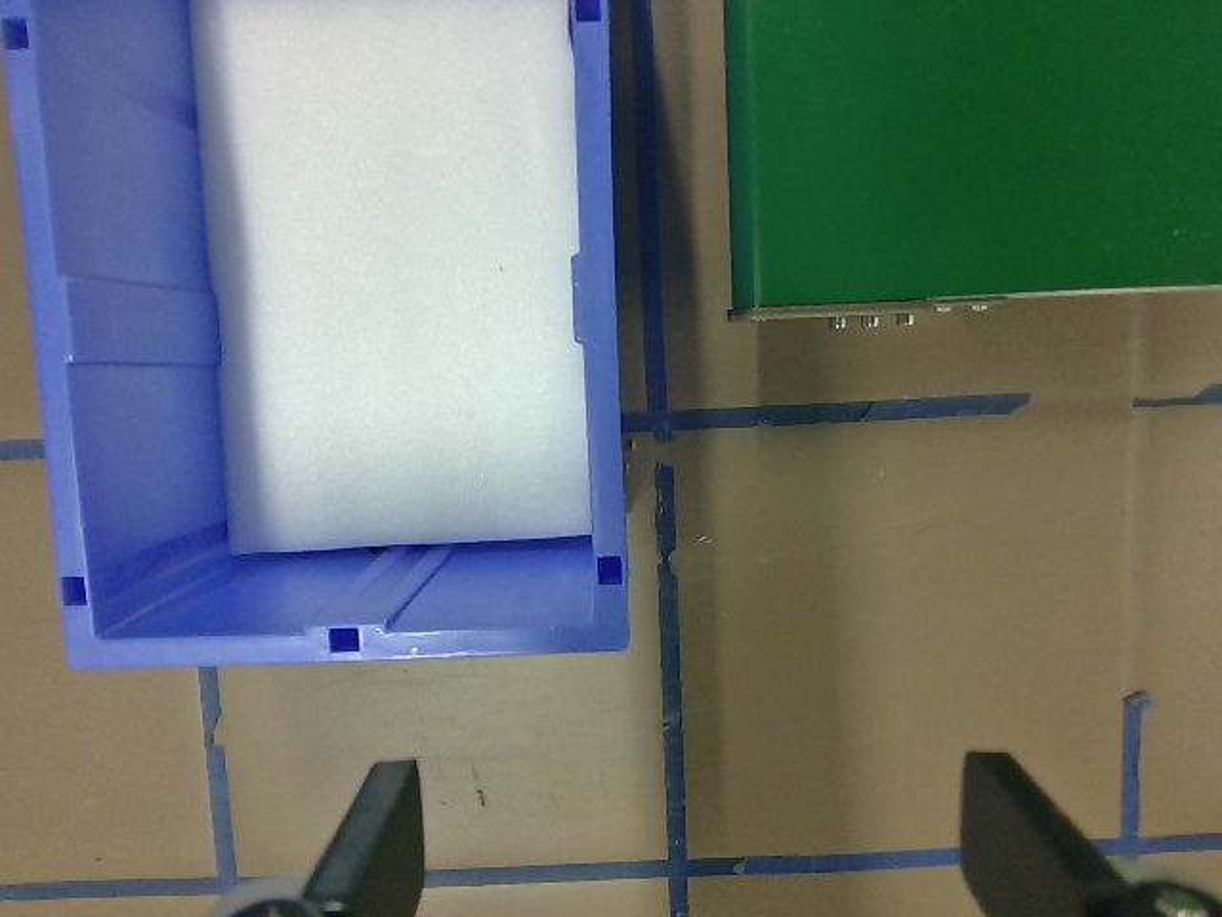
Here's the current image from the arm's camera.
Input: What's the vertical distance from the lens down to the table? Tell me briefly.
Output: It's 43.7 cm up.
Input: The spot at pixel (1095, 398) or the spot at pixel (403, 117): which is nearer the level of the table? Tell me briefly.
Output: It's the spot at pixel (1095, 398).
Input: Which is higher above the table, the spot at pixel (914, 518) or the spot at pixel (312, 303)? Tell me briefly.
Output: It's the spot at pixel (312, 303).
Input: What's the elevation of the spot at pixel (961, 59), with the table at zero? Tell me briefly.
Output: Its height is 7.0 cm.
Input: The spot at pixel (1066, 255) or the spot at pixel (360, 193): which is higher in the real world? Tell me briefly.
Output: It's the spot at pixel (1066, 255).
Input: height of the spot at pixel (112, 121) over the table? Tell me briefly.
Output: Its height is 9.5 cm.
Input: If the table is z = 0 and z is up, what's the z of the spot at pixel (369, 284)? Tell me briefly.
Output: Its height is 3.3 cm.
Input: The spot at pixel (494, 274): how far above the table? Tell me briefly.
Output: Its height is 3.2 cm.
